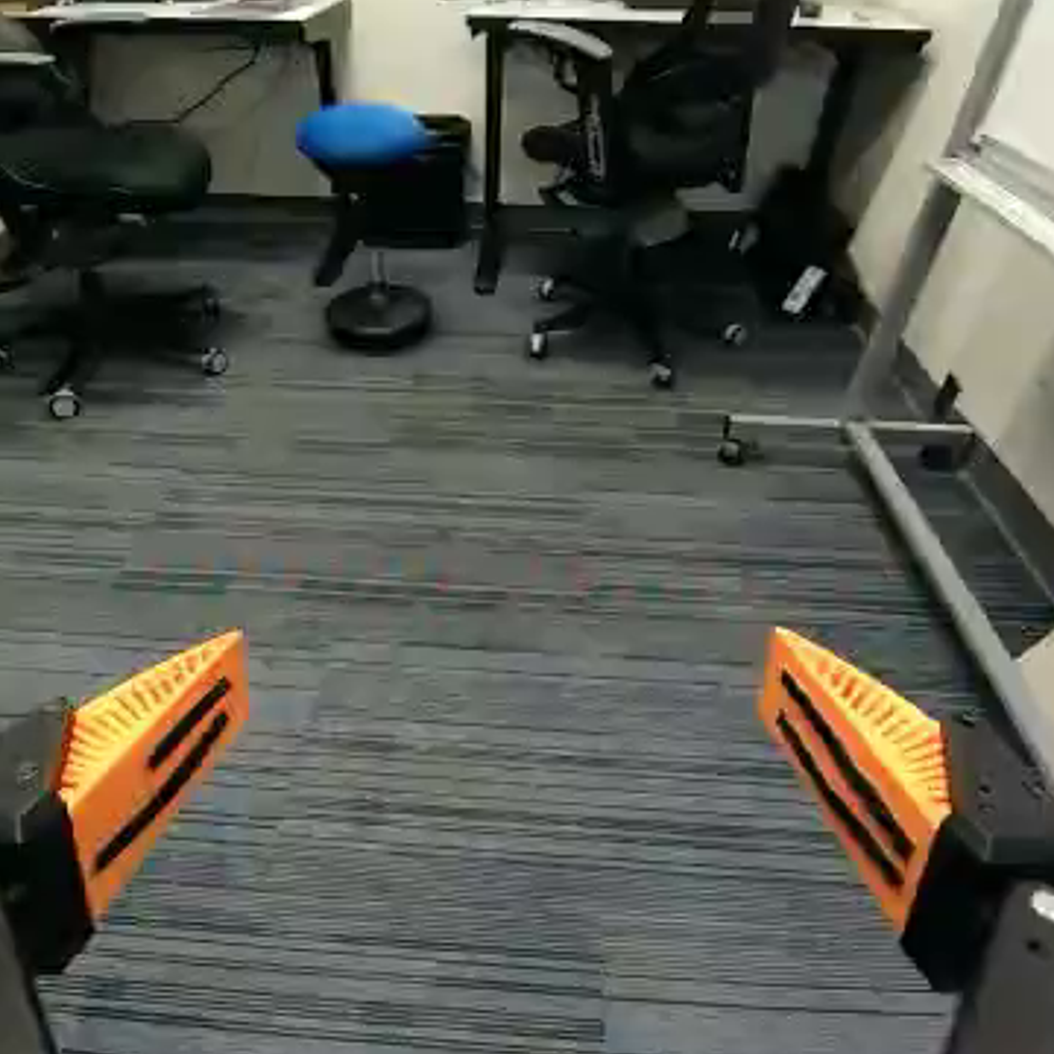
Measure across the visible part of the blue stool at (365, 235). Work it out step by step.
Real span ~ 61.5 cm
Opposite edges: (365, 103), (365, 349)
Span in the image = 349 - 103 = 246 px
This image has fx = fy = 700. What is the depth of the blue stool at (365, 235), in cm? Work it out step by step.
Distance = focal length * real span / span in the image = 700 * 61.5 / 246 = 175.0 cm
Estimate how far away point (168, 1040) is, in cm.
81.1
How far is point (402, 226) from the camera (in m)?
2.518
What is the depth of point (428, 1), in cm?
231.8
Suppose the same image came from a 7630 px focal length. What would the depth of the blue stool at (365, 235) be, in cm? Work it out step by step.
Distance = focal length * real span / span in the image = 7630 * 61.5 / 246 = 1907.5 cm
